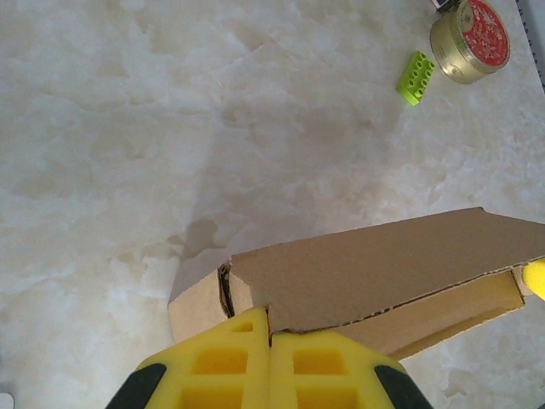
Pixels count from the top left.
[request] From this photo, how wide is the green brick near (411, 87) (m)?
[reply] About 0.032 m.
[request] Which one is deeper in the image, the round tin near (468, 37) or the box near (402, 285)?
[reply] The round tin is farther.
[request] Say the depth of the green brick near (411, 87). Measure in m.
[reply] 0.378 m, roughly.
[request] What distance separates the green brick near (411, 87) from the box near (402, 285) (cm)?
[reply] I'd say 33.1 cm.
